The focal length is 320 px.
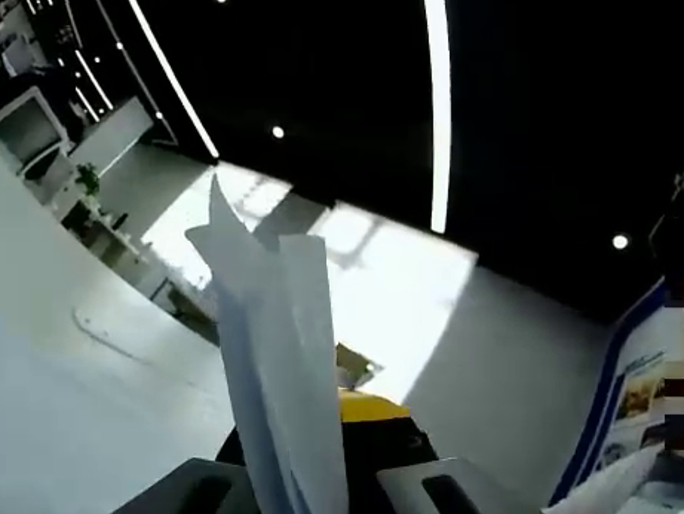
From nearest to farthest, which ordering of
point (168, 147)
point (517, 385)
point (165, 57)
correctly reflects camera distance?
point (517, 385)
point (165, 57)
point (168, 147)

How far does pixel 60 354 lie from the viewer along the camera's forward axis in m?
0.204

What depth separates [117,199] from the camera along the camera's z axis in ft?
15.199

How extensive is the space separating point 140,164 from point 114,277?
5876mm

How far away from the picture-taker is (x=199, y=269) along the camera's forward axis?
347.0cm

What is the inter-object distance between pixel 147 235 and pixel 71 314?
448.9cm

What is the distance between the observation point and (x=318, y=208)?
368.3 cm

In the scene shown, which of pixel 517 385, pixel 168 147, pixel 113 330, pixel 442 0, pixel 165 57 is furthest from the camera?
pixel 168 147

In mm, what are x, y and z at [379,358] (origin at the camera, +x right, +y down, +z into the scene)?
(323, 862, 2552)

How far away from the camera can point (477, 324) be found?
8.452ft

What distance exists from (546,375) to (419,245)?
182.9 centimetres

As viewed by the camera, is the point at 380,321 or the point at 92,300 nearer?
the point at 92,300

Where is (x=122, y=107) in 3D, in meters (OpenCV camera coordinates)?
(-3.765, -2.562, 3.955)

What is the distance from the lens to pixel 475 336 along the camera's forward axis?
2512 millimetres

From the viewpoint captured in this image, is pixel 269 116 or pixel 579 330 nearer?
pixel 579 330

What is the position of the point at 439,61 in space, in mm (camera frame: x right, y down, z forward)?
(579, -1090, 1461)

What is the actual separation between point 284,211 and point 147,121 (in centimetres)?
352.3

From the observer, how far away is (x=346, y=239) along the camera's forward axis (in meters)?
3.352

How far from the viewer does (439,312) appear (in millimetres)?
2709

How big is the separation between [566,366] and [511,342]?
2.060 feet

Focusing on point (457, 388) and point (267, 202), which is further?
point (267, 202)

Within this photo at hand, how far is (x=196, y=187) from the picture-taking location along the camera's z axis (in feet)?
14.518

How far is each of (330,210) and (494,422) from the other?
2.823m
